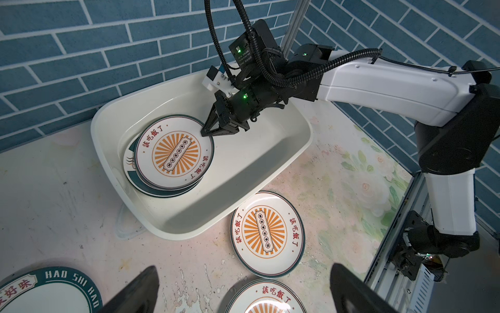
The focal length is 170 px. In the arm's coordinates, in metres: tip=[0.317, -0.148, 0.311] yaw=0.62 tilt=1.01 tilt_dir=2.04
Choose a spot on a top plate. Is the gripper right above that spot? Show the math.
Top plate: pixel (174, 157)
Where the gripper would land: (206, 278)
Gap right in the image ~ -0.099 m
Gap up in the image ~ 0.230 m
Image right, in the arm's axes = (cos(yaw), sin(yaw)) = (cos(0.62), sin(0.62)) = (0.814, 0.581)
Image up, in the arm's axes = (-sin(yaw), cos(yaw)) = (-0.581, 0.814)
Move = gap right * image right + gap up * image up = -0.099 * (0.814, 0.581) + 0.230 * (-0.581, 0.814) = (-0.214, 0.130) m
Target = tip + move = (0.317, -0.148) + (-0.214, 0.130) = (0.103, -0.018) m
Length of the move = sqrt((-0.214)**2 + 0.130**2) = 0.250 m
Lined up (within 0.02 m)? 0.250 >= 0.02, so no
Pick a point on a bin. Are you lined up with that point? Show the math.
Bin: pixel (257, 173)
Where the gripper would land: (206, 278)
Gap right in the image ~ 0.112 m
Gap up in the image ~ 0.229 m
Image right, in the arm's axes = (cos(yaw), sin(yaw)) = (cos(0.62), sin(0.62)) = (0.814, 0.581)
Image up, in the arm's axes = (-sin(yaw), cos(yaw)) = (-0.581, 0.814)
Move = gap right * image right + gap up * image up = 0.112 * (0.814, 0.581) + 0.229 * (-0.581, 0.814) = (-0.042, 0.251) m
Target = tip + move = (0.317, -0.148) + (-0.042, 0.251) = (0.275, 0.103) m
Length of the move = sqrt((-0.042)**2 + 0.251**2) = 0.254 m
Lined up (within 0.02 m)? 0.254 >= 0.02, so no
